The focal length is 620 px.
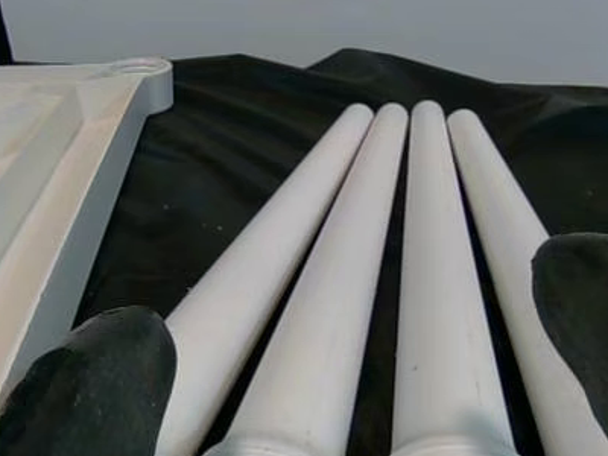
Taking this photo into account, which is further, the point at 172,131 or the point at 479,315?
the point at 172,131

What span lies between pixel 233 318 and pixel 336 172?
4.72 inches

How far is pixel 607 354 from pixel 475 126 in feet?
0.892

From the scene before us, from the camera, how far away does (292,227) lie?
235 millimetres

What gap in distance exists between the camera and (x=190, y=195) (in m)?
0.319

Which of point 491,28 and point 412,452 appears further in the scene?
point 491,28

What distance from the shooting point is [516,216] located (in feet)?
0.804

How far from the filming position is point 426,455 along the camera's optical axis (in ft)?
0.430

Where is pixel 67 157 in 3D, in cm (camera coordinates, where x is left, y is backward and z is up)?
(11.2, -28.8, 3.3)

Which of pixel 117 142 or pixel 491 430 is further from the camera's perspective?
pixel 117 142

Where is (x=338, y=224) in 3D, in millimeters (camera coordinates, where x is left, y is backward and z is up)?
(-13, -235, 2)

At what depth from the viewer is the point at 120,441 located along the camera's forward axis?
0.074 m

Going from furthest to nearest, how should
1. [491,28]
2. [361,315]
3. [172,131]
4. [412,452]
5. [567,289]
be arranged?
[491,28], [172,131], [361,315], [412,452], [567,289]

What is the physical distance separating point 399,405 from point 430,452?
0.023m

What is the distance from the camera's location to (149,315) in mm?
95

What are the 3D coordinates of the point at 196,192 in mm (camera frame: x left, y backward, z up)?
(57, -324, 19)

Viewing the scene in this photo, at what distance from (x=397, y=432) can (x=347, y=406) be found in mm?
15

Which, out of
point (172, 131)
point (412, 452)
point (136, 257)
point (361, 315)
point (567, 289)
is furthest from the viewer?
point (172, 131)

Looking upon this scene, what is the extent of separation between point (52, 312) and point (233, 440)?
8.9 cm

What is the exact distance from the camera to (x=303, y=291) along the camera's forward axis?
0.196 m

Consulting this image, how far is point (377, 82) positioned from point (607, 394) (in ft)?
1.425

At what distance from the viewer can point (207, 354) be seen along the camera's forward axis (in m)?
0.167

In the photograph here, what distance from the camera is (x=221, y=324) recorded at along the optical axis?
0.180m
